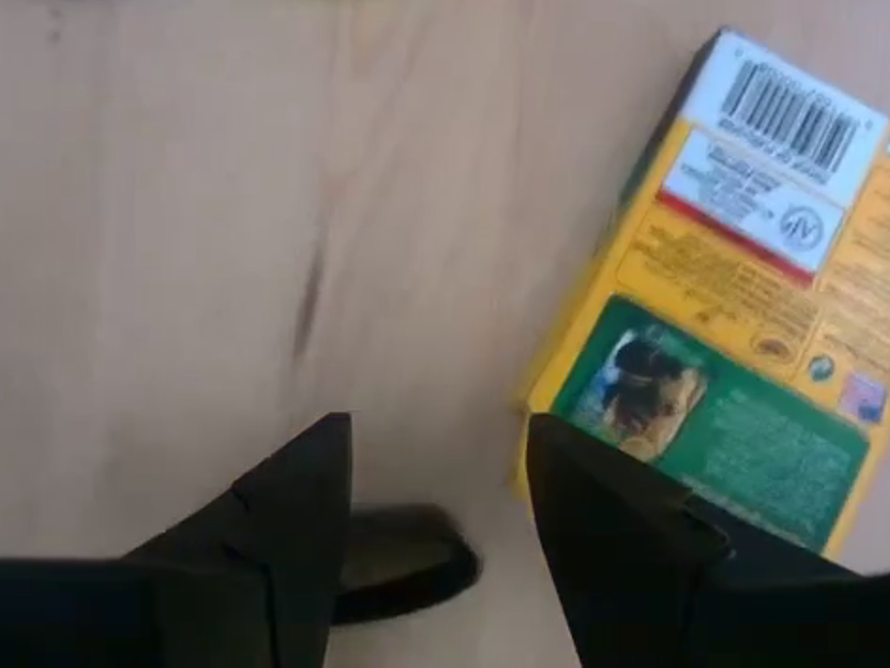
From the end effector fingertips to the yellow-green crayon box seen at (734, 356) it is 2.6 in.
